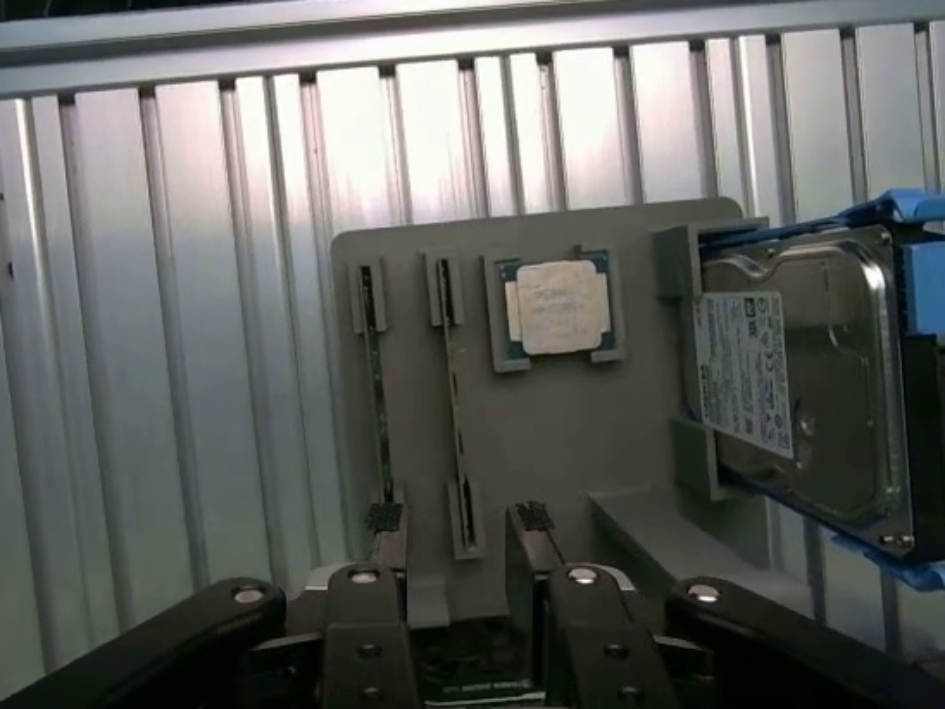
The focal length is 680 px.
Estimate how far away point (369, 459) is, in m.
0.338
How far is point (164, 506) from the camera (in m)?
0.339
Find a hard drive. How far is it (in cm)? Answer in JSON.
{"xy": [828, 406], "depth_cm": 22.2}
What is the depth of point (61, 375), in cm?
33.7
